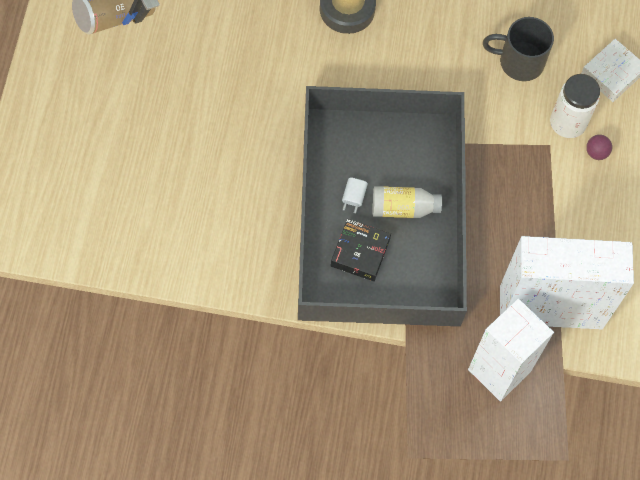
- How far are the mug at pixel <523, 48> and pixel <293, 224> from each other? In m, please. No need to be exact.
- 0.5 metres
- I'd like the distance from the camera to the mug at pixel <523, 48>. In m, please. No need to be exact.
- 2.5 metres
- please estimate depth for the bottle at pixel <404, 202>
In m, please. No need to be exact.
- 2.3 metres
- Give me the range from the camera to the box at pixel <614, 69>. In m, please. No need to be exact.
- 2.4 metres
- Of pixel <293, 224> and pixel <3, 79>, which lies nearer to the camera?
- Pixel <293, 224>
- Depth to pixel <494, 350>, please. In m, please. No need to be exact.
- 2.1 metres
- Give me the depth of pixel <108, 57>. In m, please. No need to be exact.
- 2.5 metres
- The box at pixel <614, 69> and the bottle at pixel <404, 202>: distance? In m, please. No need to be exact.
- 0.4 metres
